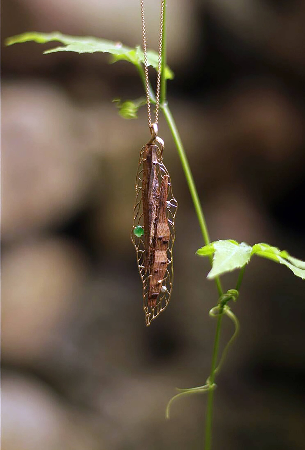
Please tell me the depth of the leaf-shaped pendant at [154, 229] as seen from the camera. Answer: About 22.6 cm
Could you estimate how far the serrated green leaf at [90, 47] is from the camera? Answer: About 23.4 cm
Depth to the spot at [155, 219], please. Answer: About 22.6 cm
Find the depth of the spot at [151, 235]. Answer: About 22.5 cm
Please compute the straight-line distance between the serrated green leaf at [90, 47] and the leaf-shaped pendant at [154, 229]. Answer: About 6.4 cm
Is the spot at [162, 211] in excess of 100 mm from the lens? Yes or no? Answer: Yes
